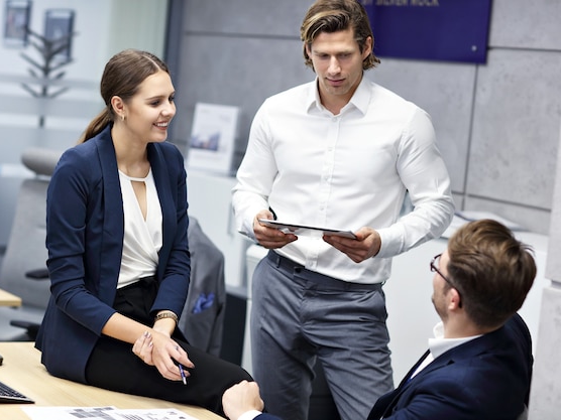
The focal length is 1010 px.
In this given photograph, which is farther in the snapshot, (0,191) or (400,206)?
(0,191)

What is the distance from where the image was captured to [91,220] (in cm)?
257

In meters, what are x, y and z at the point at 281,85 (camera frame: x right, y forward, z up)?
(0.00, 5.74, 0.71)

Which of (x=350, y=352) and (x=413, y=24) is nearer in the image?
(x=350, y=352)

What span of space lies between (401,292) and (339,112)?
136 centimetres

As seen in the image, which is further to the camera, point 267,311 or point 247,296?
point 247,296

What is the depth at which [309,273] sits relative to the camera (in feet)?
9.26

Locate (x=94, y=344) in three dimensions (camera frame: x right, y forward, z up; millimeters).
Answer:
(-478, 2591, -348)

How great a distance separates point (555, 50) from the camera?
4.22 metres

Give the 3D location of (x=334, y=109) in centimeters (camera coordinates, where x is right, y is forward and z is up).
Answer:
(15, 289, 29)

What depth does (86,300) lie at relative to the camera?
8.32ft

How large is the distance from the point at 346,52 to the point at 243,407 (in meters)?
1.01

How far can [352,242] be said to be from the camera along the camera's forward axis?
2.61 metres

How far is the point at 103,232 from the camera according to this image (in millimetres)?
2580

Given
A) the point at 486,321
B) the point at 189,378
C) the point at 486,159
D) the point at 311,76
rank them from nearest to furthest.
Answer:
1. the point at 486,321
2. the point at 189,378
3. the point at 486,159
4. the point at 311,76

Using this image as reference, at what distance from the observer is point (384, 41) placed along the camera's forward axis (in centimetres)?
497

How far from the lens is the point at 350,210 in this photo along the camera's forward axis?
2.81 m

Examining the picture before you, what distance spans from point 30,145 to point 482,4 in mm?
3017

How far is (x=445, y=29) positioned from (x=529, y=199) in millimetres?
918

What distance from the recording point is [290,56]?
5691 millimetres

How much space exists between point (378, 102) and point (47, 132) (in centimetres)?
379

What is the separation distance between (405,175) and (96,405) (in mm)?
1045

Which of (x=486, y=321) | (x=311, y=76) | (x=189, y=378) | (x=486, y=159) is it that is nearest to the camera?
(x=486, y=321)
